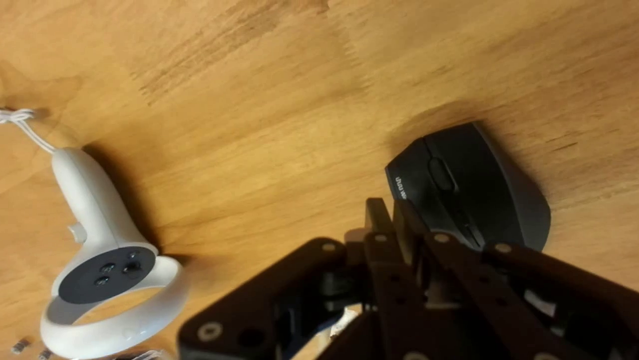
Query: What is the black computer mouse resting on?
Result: The black computer mouse is resting on a wooden surface.
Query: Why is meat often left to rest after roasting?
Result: Resting lets the juices settle back through the meat so that it stays moist when cut.
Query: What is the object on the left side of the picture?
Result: It is a white VR controller with a ring and a wrist strap.
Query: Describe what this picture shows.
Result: A dark robotic gripper reaches over a wooden surface that holds a black computer mouse and a white handheld controller with a ring.
Query: Judging by depth only, is the mouse @ column 477, row 182 nearer to the viewer than the desk @ column 249, row 150? True or false?
Result: True.
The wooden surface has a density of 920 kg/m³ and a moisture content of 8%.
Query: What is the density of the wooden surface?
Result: The density of the wooden surface is 920 kg/m³.
